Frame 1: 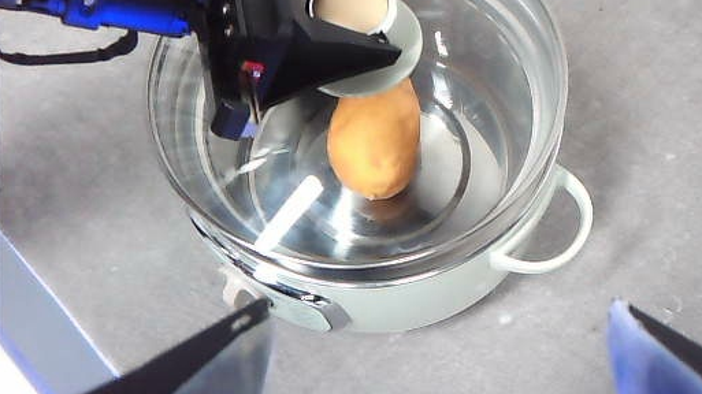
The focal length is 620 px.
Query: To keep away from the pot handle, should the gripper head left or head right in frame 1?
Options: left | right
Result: left
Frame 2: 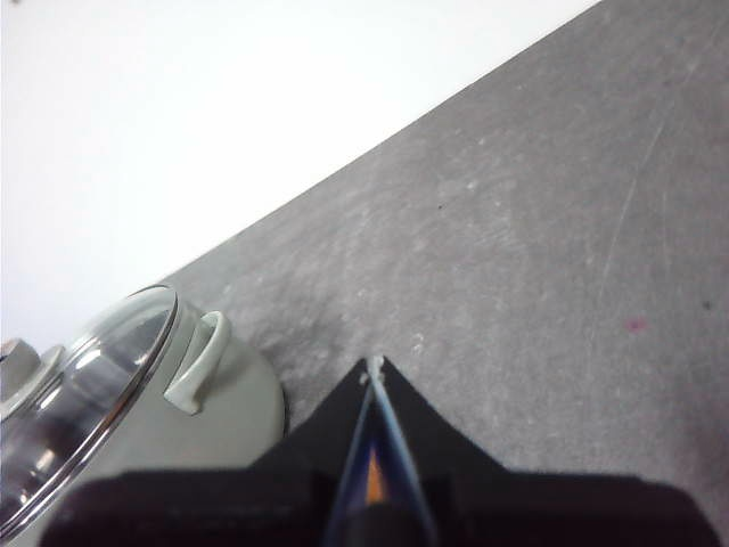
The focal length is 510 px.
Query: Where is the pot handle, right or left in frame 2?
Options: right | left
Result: left
